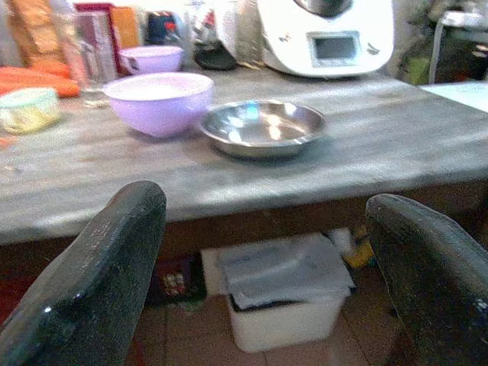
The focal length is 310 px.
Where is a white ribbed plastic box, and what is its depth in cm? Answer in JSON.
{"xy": [280, 325], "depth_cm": 85.1}
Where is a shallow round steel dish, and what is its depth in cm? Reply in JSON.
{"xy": [252, 129], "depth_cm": 42.5}
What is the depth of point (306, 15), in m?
0.67
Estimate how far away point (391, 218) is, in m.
0.09
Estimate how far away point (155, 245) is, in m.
0.09
